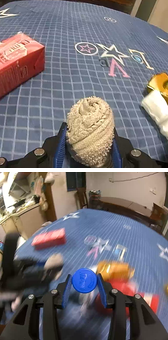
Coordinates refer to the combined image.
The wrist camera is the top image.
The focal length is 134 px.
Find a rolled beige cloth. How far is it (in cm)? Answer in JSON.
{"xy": [90, 141], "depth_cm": 8.9}
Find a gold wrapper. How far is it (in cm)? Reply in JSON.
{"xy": [166, 86], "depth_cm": 15.7}
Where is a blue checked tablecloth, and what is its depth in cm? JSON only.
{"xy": [66, 32], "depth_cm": 24.0}
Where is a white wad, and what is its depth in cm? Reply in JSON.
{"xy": [166, 119], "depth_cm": 13.4}
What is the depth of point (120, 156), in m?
0.075
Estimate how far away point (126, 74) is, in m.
0.196
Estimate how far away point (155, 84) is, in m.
0.165
